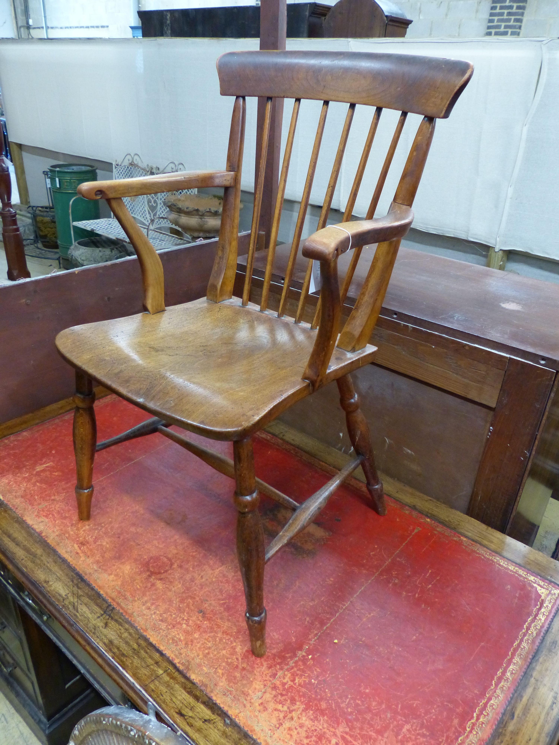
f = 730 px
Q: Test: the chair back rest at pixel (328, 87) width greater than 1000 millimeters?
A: no
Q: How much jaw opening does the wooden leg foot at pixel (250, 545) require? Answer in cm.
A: I'd say 4.8 centimeters.
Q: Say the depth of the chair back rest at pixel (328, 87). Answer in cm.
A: 158.8 centimeters or so.
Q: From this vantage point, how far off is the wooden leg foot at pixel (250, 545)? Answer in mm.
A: Around 1352 millimeters.
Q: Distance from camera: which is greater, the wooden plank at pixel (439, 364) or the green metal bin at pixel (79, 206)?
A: I'd go with the green metal bin.
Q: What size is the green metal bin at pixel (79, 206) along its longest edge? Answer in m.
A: Somewhere around 0.633 meters.
